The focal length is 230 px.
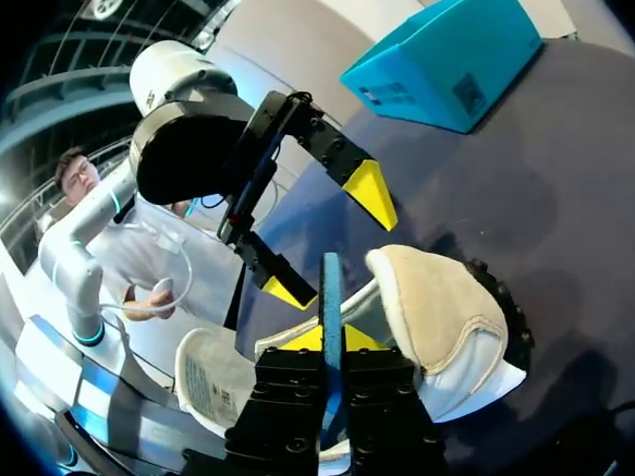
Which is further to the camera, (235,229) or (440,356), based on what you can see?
(235,229)

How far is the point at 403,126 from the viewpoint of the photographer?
14.71 inches

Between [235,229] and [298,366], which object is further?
[235,229]

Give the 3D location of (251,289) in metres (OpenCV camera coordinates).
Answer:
(-0.188, 0.142, 0.616)

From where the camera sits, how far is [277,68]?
1.354 meters

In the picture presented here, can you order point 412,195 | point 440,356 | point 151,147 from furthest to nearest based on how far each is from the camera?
point 412,195 → point 151,147 → point 440,356

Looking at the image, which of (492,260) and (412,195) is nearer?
(492,260)

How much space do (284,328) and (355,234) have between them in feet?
0.628

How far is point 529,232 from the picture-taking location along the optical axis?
0.393 ft

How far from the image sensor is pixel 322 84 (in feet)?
4.662

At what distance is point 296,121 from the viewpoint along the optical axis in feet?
0.411

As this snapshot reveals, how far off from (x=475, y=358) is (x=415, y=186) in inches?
9.57

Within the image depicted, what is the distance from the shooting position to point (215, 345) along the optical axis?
0.410 ft

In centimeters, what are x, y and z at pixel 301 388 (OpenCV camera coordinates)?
(-0.6, 4.9, 6.3)

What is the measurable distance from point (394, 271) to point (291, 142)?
1.931 meters

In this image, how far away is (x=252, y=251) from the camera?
177mm

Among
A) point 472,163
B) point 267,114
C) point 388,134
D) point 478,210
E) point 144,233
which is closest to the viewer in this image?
point 267,114

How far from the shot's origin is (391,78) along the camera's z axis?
0.849ft

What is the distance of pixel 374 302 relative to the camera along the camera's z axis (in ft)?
0.409

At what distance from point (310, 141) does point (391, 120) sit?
400 mm

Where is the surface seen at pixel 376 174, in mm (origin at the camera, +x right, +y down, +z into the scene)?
(31, -33, 115)

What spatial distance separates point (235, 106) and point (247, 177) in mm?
58

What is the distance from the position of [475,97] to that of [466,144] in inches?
2.66
